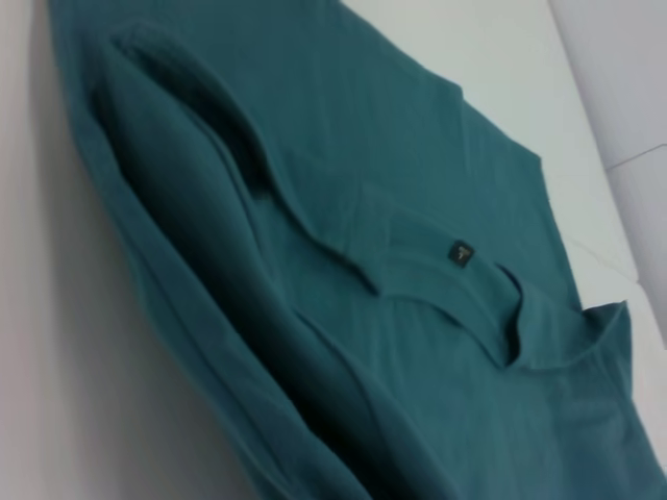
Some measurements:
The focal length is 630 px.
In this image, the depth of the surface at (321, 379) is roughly 271 mm.
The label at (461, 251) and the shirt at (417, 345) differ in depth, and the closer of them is the shirt.
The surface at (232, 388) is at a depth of 244 mm.
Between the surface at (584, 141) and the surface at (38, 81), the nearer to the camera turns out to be the surface at (38, 81).
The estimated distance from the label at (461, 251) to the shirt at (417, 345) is 94 mm.
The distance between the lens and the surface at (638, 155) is 904 mm.
